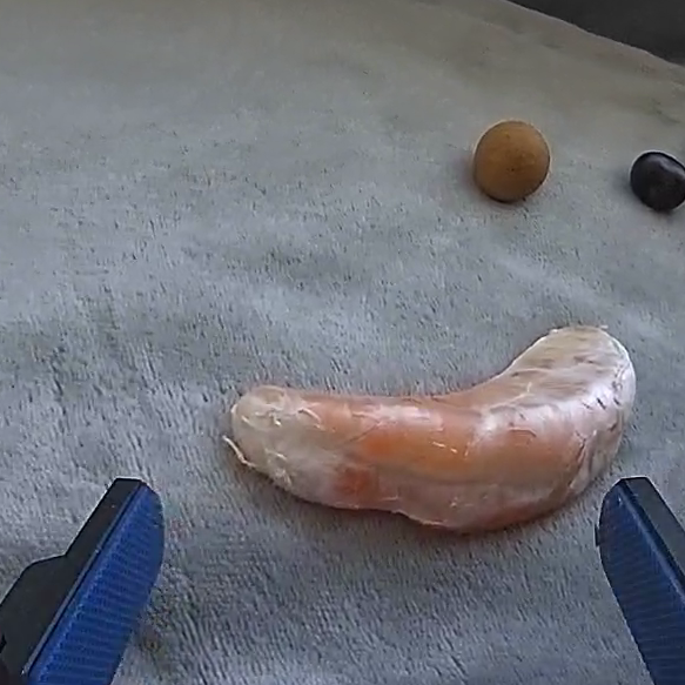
(1) Of the two, the peeled citrus segment seen at (503, 451) and the grey blanket seen at (79, 170), which one is farther back?
Solution: The grey blanket
(2) What does the brown fruit seen at (510, 154) measure across? (in centimetres)
Solution: 2.5 cm
